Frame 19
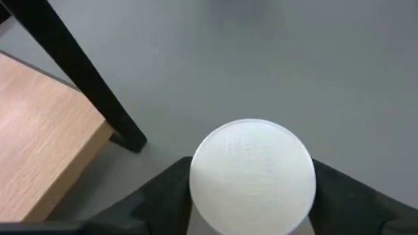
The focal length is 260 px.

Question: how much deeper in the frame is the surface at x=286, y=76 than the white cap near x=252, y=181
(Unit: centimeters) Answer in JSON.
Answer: {"answer_cm": 10.4}

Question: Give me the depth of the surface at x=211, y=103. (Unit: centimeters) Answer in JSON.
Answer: {"answer_cm": 18.8}

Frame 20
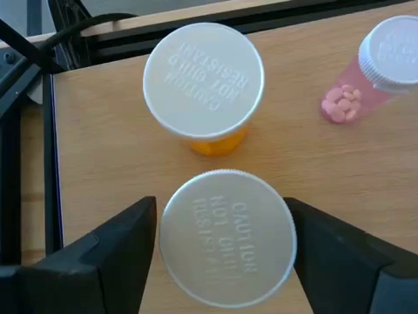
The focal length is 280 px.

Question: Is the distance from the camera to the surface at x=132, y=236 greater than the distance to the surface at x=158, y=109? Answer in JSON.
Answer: {"answer": false}

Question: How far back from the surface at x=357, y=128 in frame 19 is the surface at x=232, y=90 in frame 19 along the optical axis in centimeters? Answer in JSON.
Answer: {"answer_cm": 2.5}

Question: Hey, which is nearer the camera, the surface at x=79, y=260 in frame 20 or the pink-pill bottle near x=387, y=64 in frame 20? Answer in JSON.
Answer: {"answer": "surface at x=79, y=260 in frame 20"}

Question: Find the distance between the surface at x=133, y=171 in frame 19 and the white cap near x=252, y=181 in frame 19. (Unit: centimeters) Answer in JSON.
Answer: {"answer_cm": 10.3}

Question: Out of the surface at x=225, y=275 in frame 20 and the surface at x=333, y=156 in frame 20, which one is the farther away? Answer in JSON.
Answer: {"answer": "surface at x=333, y=156 in frame 20"}

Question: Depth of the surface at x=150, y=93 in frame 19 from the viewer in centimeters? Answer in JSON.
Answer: {"answer_cm": 19.8}

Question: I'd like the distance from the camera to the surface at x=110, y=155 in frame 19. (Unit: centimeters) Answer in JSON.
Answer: {"answer_cm": 17.7}

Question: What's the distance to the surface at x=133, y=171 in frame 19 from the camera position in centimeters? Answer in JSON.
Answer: {"answer_cm": 16.9}

